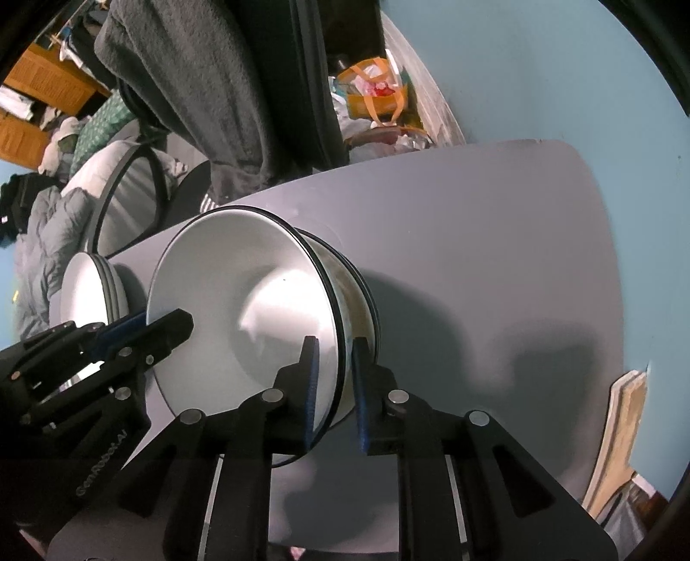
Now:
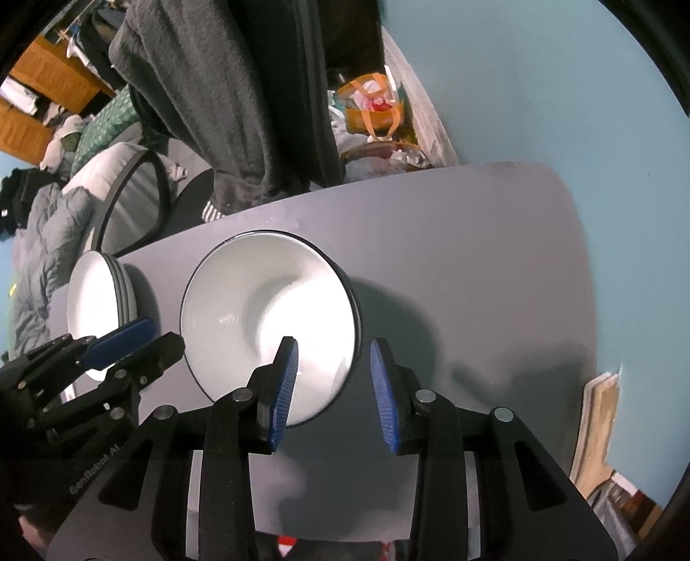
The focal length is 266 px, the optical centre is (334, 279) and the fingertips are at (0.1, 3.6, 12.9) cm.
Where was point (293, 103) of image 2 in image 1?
[288, 83]
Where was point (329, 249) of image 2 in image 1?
[331, 237]
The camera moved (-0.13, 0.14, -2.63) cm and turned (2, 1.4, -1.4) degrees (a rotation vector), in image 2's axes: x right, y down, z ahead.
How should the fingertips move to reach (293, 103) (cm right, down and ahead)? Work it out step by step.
In image 1: (288, 83)
Lens distortion: too large to triangulate
Estimated depth ≈ 23.3 cm
Right of the camera ≈ -4.4 cm
Down from the camera ≈ -18.5 cm
Offset = (right, down, depth) - fingertips = (-4.4, -18.5, 23.3) - (0.1, 3.6, 12.9) = (-4.5, -22.1, 10.4) cm
Between the fingers? no
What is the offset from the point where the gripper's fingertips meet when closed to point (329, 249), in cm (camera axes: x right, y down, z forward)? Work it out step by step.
In image 1: (331, 237)
Lens distortion: small
Corrected for the turn = (331, 237) rotated by (-2, -1.4, 1.4) degrees = (325, 246)
Shift in x = 325 - 329 = -4 px, too small to triangulate
Estimated depth ≈ 21.9 cm
Right of the camera = (x - centre x) · depth / focal length = (329 - 334) · 21.9 / 266 = -0.4 cm
Down from the camera = (y - centre y) · depth / focal length = (249 - 279) · 21.9 / 266 = -2.5 cm
Offset = (right, down, depth) - fingertips = (-0.4, -2.5, 21.9) - (0.1, 3.6, 12.9) = (-0.5, -6.1, 9.0) cm
Between the fingers? no
